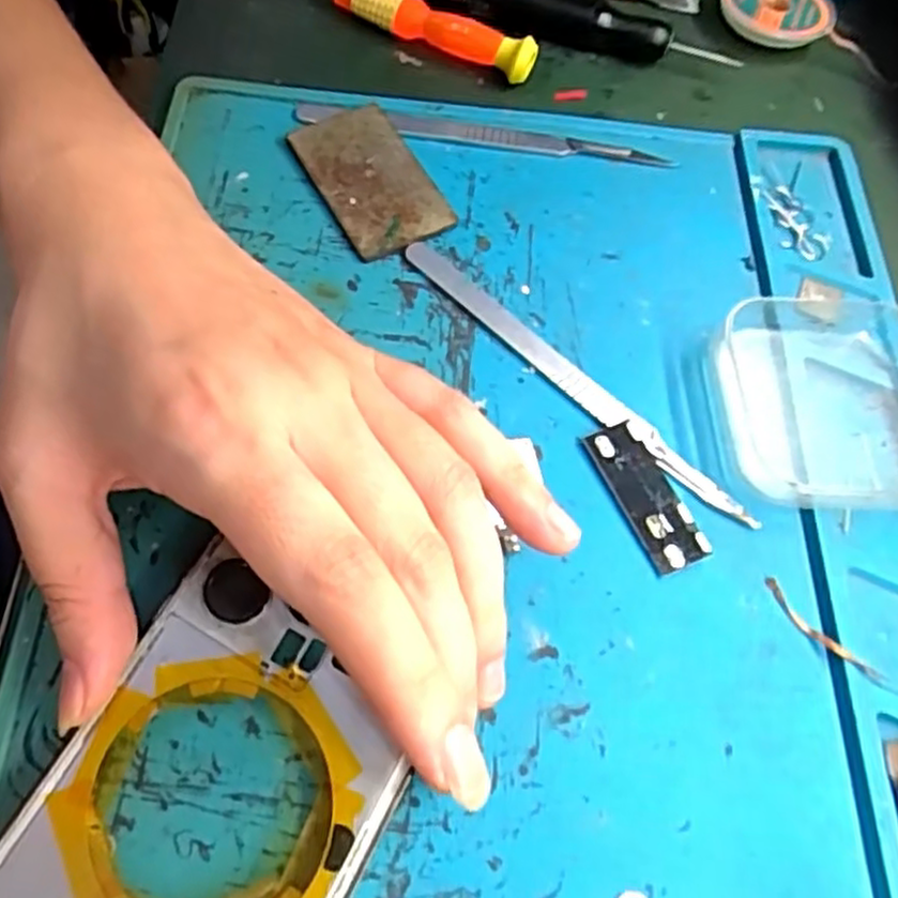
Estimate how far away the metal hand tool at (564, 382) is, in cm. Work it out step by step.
Edge pixels: (407, 247), (755, 529)
Real size across the line of sight ~ 13.6 cm
Size in the image = sqrt((755 - 407)**2 + (529 - 247)**2) = 448 px
Focal length ~ 760 px
Depth = focal length * real size / size in the image = 760 * 13.6 / 448 = 23.1 cm
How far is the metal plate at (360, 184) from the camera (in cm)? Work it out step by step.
Edge pixels: (330, 113), (412, 244)
Real size across the line of sight ~ 5.3 cm
Size in the image = sqrt((412 - 330)**2 + (244 - 113)**2) = 155 px
Depth = focal length * real size / size in the image = 760 * 5.3 / 155 = 26.0 cm
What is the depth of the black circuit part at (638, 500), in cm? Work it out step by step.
Edge pixels: (602, 427), (685, 568)
Real size across the line of sight ~ 4.6 cm
Size in the image = sqrt((685 - 602)**2 + (568 - 427)**2) = 164 px
Depth = focal length * real size / size in the image = 760 * 4.6 / 164 = 21.3 cm
